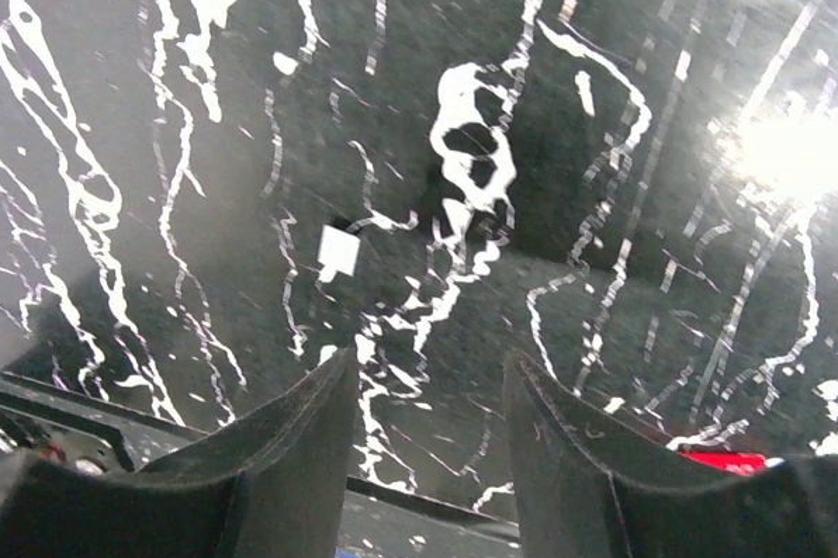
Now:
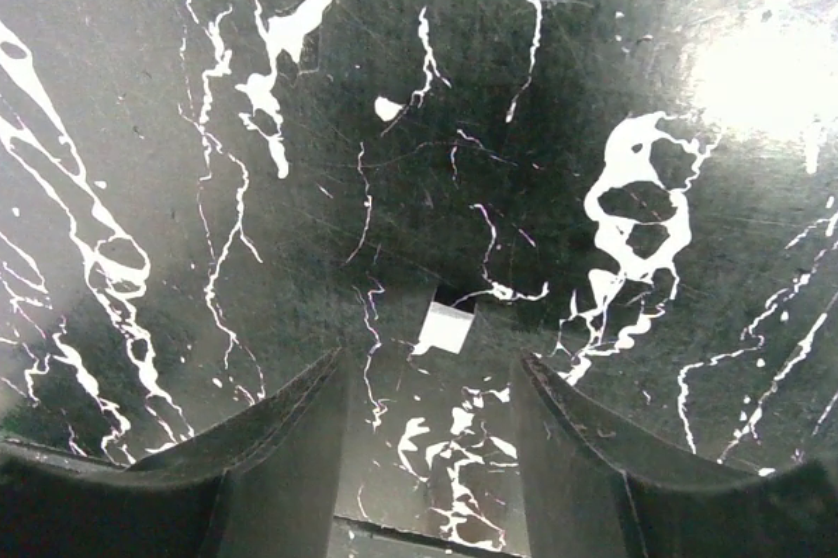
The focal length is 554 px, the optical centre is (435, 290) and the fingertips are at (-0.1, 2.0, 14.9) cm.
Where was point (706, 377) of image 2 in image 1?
[551, 303]
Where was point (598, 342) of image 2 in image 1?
[461, 268]
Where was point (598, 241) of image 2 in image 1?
[445, 173]
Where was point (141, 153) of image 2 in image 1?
[113, 100]
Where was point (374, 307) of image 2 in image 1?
[288, 235]
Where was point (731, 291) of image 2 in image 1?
[552, 218]
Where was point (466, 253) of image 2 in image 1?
[351, 185]
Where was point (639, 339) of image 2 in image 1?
[493, 266]
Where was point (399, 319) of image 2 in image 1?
[307, 247]
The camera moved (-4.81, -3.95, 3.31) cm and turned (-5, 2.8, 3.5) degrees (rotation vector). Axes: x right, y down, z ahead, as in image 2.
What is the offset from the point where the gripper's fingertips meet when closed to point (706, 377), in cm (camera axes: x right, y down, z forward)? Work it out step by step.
In image 1: (551, 303)
Lens distortion: small
Corrected for the turn = (551, 303) rotated by (5, -2.8, -3.5) degrees = (522, 248)
Disparity in x = 522 - 706 = -184 px
Pixels from centre = 522 - 435 = 87 px
Depth = (focal length * move right - pixels from centre * move ahead) / disparity = (554 * (-4.81) - 87 * 3.31) / (-184) = (-2664.74 - 287.97) / (-184) = -2952.71 / (-184) = 16.0 cm
Right of the camera = (x - centre x) * depth / focal length = (706 - 435) * 16.0 / 554 = 7.8 cm
Down from the camera = (y - centre y) * depth / focal length = (377 - 290) * 16.0 / 554 = 2.5 cm
From the fingertips = (right, down, depth) - fingertips = (7.8, 2.5, 16.0) - (-0.1, 2.0, 14.9) = (7.9, 0.5, 1.1) cm
Between the fingers? no
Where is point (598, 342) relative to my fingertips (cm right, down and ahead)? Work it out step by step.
In image 1: (461, 268)
Lens distortion: small
Corrected for the turn = (461, 268) rotated by (5, -2.8, -3.5) degrees = (431, 219)
Disparity in x = 431 - 598 = -167 px
Pixels from centre = 431 - 435 = -4 px
Depth = (focal length * move right - pixels from centre * move ahead) / disparity = (554 * (-4.81) - (-4) * 3.31) / (-167) = (-2664.74 - (-13.24)) / (-167) = -2651.5 / (-167) = 15.9 cm
Right of the camera = (x - centre x) * depth / focal length = (598 - 435) * 15.9 / 554 = 4.7 cm
Down from the camera = (y - centre y) * depth / focal length = (342 - 290) * 15.9 / 554 = 1.5 cm
From the fingertips = (right, down, depth) - fingertips = (4.7, 1.5, 15.9) - (-0.1, 2.0, 14.9) = (4.8, -0.5, 1.0) cm
Between the fingers? maybe
